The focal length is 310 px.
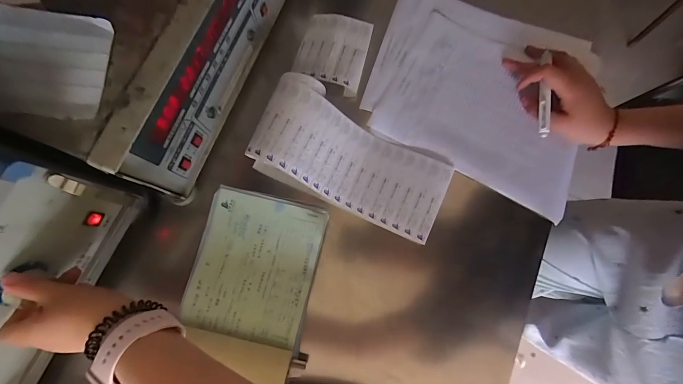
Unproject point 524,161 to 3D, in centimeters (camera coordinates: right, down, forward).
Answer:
(25.9, -4.3, 43.4)

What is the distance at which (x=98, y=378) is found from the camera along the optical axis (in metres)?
0.232

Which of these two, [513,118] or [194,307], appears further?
[513,118]

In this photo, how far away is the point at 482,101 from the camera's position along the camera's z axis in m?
0.455

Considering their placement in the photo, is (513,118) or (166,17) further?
(513,118)

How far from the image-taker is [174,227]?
488 millimetres

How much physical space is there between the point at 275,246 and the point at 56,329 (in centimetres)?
20.8

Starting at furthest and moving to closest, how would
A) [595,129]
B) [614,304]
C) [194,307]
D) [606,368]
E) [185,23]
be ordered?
[606,368], [614,304], [595,129], [194,307], [185,23]

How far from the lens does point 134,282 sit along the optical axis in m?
0.483

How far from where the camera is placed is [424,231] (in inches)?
15.63

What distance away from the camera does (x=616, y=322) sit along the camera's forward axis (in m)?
0.467

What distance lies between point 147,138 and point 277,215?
0.534 ft

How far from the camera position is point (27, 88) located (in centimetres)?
29.5

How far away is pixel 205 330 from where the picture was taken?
0.362 m

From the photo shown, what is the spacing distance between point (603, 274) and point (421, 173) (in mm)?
341

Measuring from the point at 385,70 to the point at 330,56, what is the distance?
8.5cm

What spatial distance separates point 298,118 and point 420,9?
0.897 feet

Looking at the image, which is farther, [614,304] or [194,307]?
[614,304]

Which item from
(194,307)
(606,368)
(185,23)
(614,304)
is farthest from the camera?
(606,368)

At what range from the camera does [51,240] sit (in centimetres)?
30.6

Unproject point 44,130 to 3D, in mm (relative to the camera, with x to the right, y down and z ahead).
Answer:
(-281, -58, 289)

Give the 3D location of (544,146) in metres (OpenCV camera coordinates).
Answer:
(0.291, -0.066, 0.438)

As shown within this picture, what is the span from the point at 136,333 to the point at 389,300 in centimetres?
60.1
